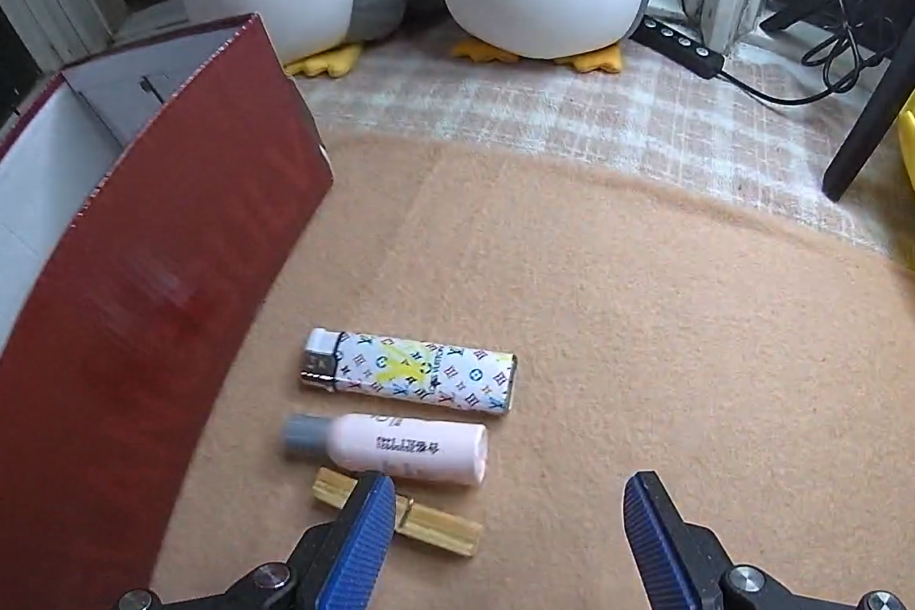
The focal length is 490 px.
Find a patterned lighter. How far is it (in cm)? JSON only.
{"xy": [409, 370], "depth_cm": 17.2}
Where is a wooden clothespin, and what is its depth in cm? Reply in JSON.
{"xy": [427, 522], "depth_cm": 15.0}
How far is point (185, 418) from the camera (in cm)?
16.3
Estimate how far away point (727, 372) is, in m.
0.177
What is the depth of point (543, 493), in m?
0.163
